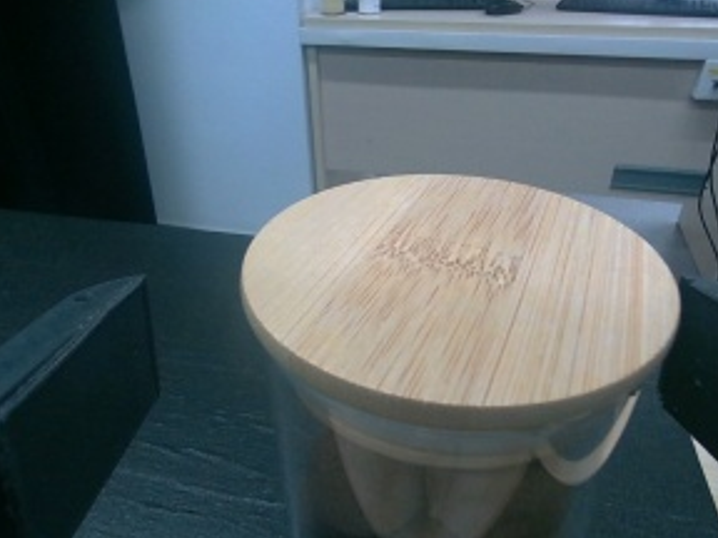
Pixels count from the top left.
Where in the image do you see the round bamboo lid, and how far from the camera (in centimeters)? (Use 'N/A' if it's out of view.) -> <459, 297>, 9.6 cm
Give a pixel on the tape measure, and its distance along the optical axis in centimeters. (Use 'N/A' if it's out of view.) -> N/A
